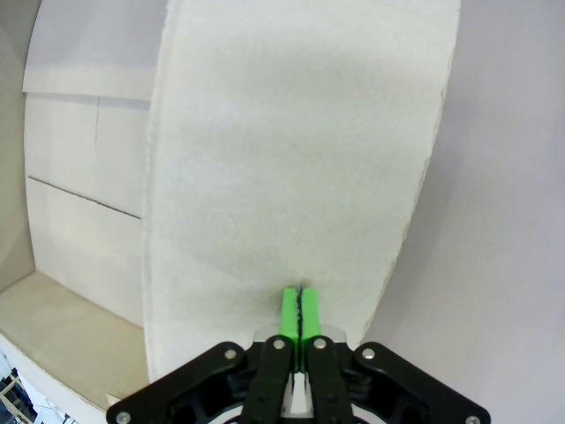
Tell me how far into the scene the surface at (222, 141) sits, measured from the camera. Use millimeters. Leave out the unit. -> 110
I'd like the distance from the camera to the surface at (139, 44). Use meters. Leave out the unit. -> 0.201
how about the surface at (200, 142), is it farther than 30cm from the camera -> No
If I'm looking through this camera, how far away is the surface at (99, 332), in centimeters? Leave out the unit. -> 26.8
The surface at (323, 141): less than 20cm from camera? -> Yes
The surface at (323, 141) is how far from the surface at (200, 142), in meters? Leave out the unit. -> 0.044
